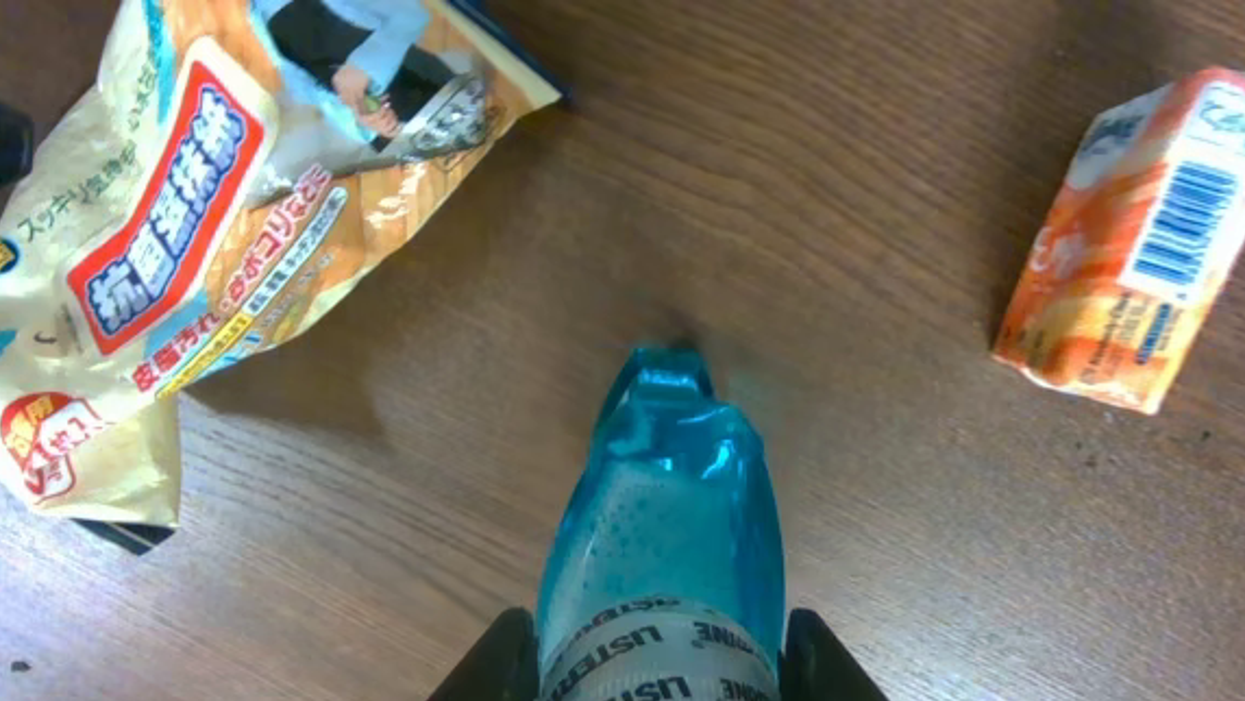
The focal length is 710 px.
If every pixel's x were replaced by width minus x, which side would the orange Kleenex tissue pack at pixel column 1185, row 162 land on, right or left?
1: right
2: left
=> 2
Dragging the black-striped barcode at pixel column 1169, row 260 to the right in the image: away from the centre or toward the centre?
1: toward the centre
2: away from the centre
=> 2
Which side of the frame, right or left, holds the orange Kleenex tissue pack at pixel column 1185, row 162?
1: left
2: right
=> 2
